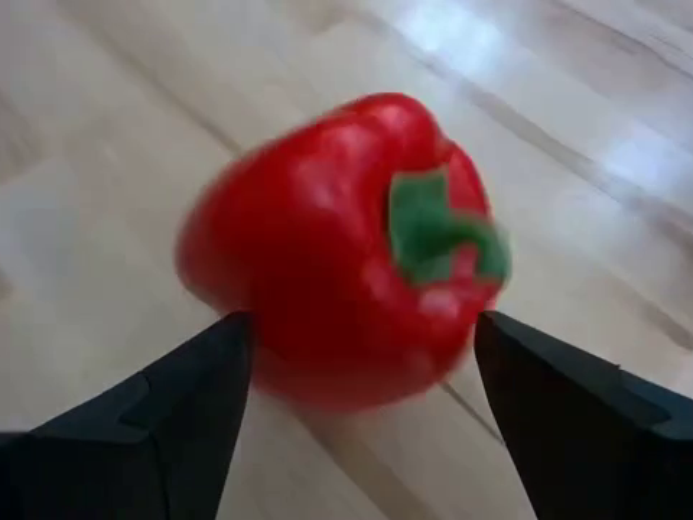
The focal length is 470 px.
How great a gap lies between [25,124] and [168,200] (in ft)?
0.26

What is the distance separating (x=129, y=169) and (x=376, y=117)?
0.14 meters

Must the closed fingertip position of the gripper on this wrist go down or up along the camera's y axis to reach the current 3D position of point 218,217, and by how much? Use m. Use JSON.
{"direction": "up", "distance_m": 0.027}

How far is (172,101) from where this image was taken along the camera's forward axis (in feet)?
0.72

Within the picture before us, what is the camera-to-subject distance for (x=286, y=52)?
24.1 cm

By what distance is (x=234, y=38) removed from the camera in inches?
9.56

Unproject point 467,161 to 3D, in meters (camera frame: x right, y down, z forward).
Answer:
(0.032, -0.026, 0.126)

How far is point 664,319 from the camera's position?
187mm

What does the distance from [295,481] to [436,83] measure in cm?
19.5

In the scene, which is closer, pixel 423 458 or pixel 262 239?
pixel 262 239

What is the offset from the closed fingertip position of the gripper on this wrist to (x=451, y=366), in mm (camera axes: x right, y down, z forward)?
(18, 7, 3)

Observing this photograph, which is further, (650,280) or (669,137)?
(669,137)

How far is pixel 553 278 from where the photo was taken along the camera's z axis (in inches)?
7.53

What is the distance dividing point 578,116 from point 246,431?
213 mm

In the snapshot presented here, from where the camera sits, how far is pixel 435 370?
109 mm

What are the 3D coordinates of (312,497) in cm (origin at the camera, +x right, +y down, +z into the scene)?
(-1.1, 7.4, 14.6)

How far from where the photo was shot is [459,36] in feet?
0.85

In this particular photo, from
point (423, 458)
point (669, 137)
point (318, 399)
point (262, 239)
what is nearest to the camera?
point (262, 239)

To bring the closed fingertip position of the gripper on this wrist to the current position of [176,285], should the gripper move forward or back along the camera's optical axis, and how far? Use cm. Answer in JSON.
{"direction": "forward", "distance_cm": 6.5}

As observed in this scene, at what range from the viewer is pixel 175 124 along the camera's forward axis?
212 mm

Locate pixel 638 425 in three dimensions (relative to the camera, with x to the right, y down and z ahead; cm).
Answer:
(4.0, 2.3, 6.5)

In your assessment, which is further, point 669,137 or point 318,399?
point 669,137

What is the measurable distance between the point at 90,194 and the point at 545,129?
21.0cm

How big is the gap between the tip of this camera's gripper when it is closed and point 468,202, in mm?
41

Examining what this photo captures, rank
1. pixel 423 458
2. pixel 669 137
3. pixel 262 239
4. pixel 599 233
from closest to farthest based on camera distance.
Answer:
pixel 262 239, pixel 423 458, pixel 599 233, pixel 669 137

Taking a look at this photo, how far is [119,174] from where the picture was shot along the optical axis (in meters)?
0.20

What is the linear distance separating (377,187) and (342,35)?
0.18 m
